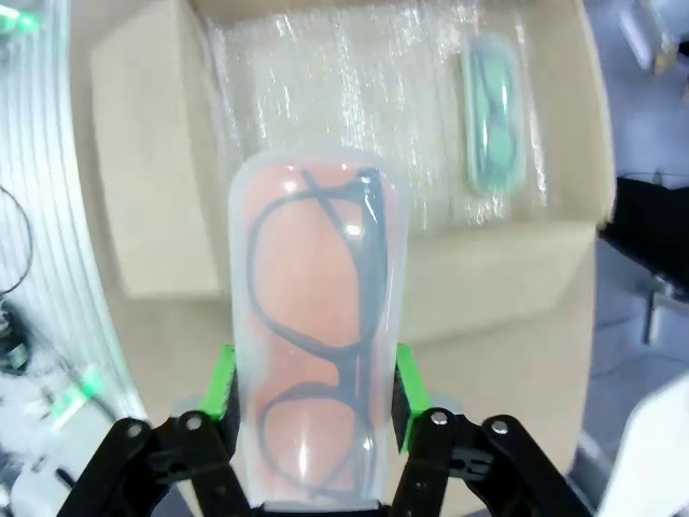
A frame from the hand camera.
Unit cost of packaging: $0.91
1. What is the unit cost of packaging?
The unit cost of packaging is $0.91.
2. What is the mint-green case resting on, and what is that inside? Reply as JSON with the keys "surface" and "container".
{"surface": "clear plastic wrapping", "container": "cardboard box"}
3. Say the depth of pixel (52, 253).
50.7 centimeters
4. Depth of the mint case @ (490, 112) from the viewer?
35.0 centimeters
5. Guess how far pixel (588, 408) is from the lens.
157.6 centimeters
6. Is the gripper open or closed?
The gripper is partly open, with its jaws on either side of a translucent case.
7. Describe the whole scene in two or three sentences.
A black gripper with green parts has a translucent case with dark-framed glasses and a pink interior between its jaws. Behind it is an open cardboard box containing clear plastic wrapping and a smaller mint-green case. A ridged silvery surface with cables is on the left, and a bluish-grey floor shows on the right.
